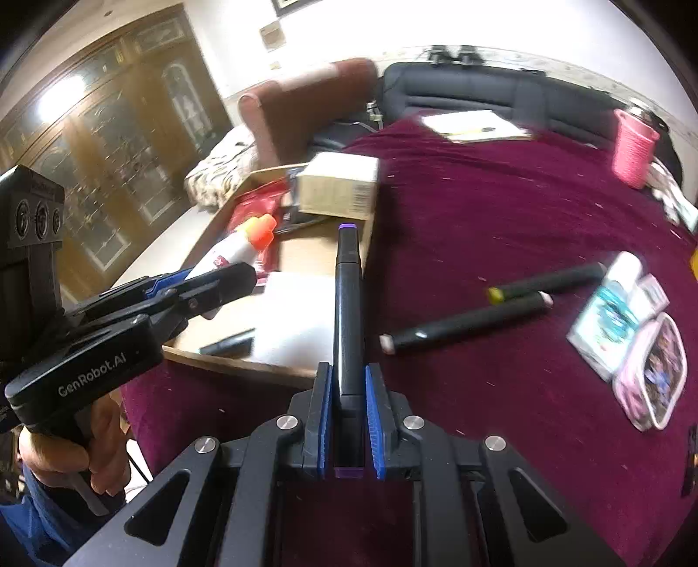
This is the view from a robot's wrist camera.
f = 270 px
(1) Compared with the spot at (416, 377), is the spot at (145, 242) farther from the camera?
Solution: Yes
(2) I need to know: is the purple cap @ (348, 226) over 7cm from the camera?
Solution: Yes
(3) Please compare the spot at (535, 225) and the spot at (256, 165) and say which is nearer to the camera.
Solution: spot at (535, 225)
